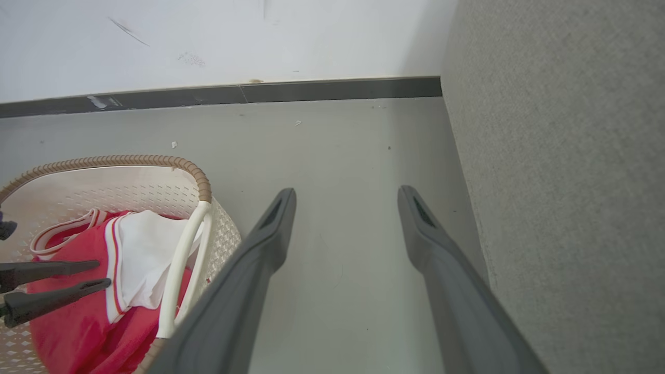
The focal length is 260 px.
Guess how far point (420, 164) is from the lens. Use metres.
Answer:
About 0.430 m
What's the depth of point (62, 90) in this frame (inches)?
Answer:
About 20.9 in
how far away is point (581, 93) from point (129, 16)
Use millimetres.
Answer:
About 572 mm
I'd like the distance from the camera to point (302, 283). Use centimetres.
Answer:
About 35.0 cm
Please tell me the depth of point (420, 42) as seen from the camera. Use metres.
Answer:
About 0.409 m
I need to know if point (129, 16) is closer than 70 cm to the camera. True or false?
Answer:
True
